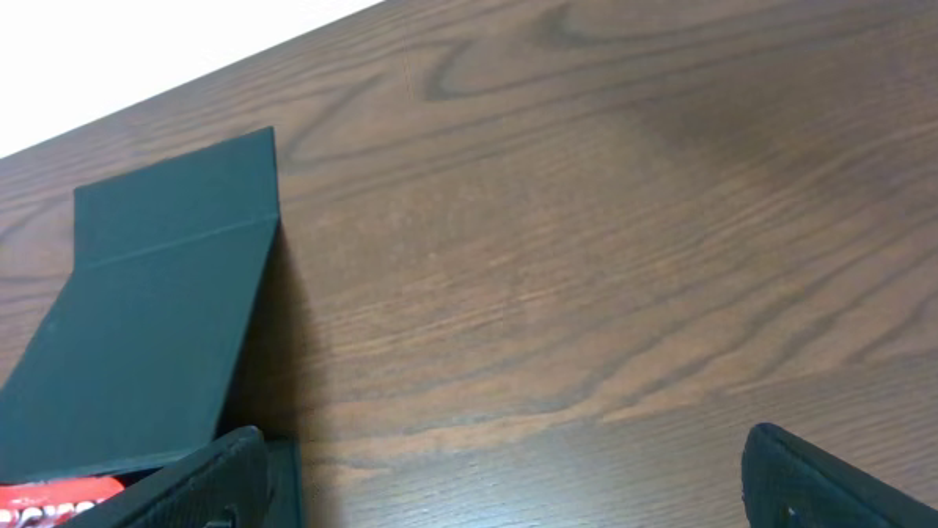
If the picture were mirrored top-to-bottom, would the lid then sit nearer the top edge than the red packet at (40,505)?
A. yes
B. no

B. no

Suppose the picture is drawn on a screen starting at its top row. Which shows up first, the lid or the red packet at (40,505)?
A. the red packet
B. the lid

B. the lid

